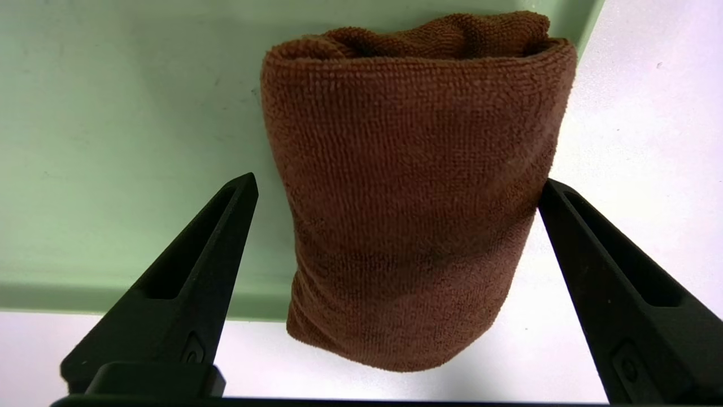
1. Which is nearer to the camera, would you say: the tray near 112,112 or the towel near 418,186?
The towel.
2. To grasp the towel near 418,186, what opening width is needed?
74 millimetres.
